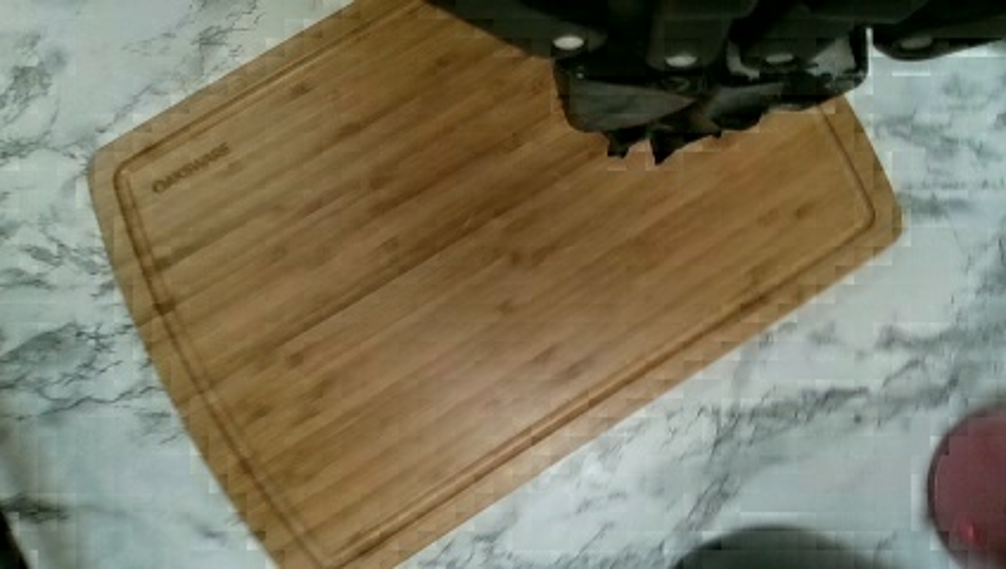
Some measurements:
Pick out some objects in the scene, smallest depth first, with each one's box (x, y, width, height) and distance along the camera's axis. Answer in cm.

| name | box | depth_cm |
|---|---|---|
| red round object | [930, 408, 76, 161] | 39.9 |
| wooden cutting board | [93, 0, 806, 569] | 42.1 |

